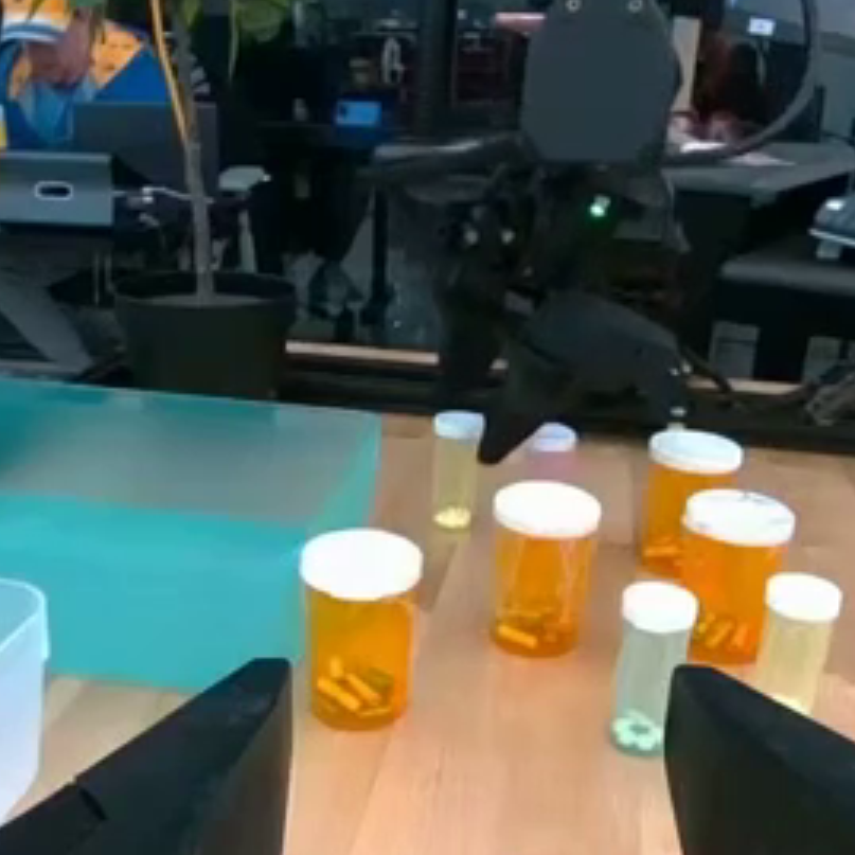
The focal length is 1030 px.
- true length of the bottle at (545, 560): 7.4 cm
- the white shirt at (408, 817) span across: not found
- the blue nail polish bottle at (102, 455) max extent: no blue nail polish bottle visible
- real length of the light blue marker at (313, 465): light blue marker not found
